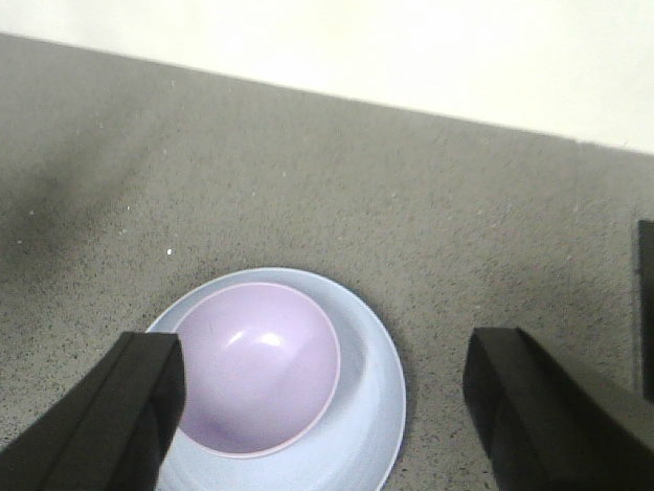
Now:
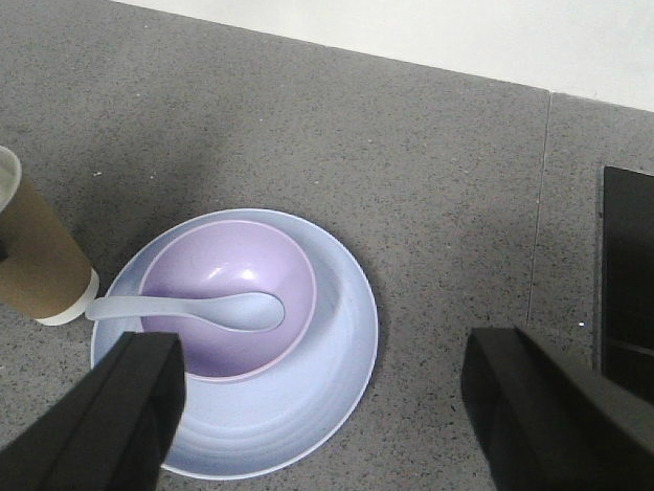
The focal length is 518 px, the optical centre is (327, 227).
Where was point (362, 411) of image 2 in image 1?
[390, 488]
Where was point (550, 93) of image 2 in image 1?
[579, 142]
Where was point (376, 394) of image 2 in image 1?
[404, 468]
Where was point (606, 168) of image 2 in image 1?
[640, 221]
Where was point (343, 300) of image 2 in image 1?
[369, 366]
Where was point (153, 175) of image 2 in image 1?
[177, 232]
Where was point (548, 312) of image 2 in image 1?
hidden
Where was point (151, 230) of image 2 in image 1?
[174, 290]
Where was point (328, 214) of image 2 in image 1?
[351, 271]
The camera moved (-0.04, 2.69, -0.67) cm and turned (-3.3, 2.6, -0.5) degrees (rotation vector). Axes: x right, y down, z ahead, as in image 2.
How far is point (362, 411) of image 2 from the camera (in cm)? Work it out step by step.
In image 1: (390, 488)
Lens distortion: small
Without the rotation = (390, 488) rotated by (3.3, -2.6, 0.5) degrees = (363, 451)
Shift in y = 451 - 411 = 40 px
Pixels from centre = 451 - 227 = 224 px
Depth = (focal length * move down - pixels from centre * move ahead) / shift = (518 * 2.69 - 224 * (-0.67)) / 40 = (1393.42 - (-150.08)) / 40 = 1543.5 / 40 = 38.6 cm
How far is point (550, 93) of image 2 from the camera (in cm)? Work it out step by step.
In image 1: (579, 142)
Lens distortion: small
Without the rotation = (579, 142) rotated by (3.3, -2.6, 0.5) degrees = (554, 115)
Shift in y = 115 - 93 = 22 px
Pixels from centre = 115 - 227 = -112 px
Depth = (focal length * move down - pixels from centre * move ahead) / shift = (518 * 2.69 - (-112) * (-0.67)) / 22 = (1393.42 - 75.04) / 22 = 1318.38 / 22 = 59.9 cm
